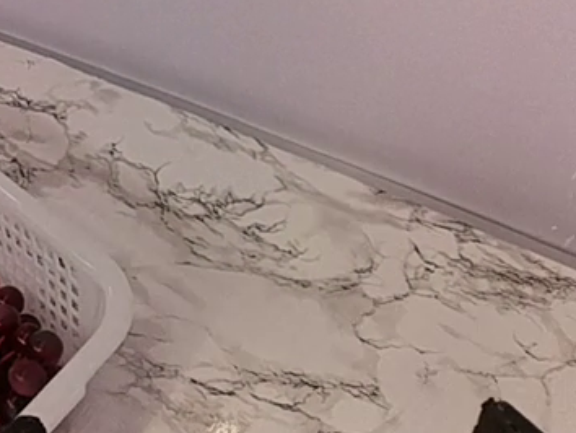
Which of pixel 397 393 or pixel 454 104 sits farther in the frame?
pixel 454 104

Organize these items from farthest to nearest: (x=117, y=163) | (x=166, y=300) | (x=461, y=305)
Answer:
1. (x=117, y=163)
2. (x=461, y=305)
3. (x=166, y=300)

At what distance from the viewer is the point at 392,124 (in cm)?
46.6

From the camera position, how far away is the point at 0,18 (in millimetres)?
578

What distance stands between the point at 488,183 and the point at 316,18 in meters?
0.202

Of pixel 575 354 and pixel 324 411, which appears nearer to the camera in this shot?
pixel 324 411

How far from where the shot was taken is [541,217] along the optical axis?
462 millimetres

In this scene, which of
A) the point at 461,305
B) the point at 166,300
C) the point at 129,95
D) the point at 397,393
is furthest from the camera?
the point at 129,95

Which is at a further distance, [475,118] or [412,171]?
[412,171]

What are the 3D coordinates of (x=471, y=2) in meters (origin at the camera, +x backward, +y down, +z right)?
(-0.365, -0.149, 0.133)

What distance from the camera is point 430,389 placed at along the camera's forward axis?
0.372 m

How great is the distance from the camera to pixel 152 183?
458 millimetres

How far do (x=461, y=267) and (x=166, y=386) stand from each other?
246 millimetres

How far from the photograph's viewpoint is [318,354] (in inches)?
14.97

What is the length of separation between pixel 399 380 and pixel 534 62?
0.246 meters

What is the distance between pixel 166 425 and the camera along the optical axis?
0.334m

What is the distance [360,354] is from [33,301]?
0.733 feet

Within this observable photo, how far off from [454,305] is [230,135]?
24.6 cm

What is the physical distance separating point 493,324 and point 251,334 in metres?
0.185

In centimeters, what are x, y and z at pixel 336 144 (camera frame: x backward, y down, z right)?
(-50.5, -6.5, 4.4)

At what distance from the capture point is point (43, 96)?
0.512 meters

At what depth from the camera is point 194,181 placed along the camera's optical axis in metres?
0.466

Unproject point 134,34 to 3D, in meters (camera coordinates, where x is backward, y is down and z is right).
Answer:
(-0.517, -0.177, -0.151)
